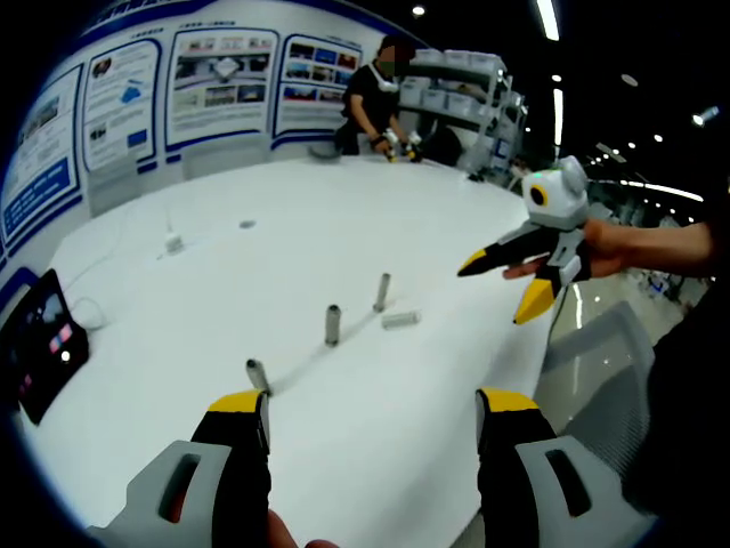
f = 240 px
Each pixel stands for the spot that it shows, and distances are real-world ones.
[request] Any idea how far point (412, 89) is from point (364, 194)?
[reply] 93.2 in
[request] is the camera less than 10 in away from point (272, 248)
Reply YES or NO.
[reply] NO
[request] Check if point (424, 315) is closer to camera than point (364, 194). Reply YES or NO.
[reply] YES
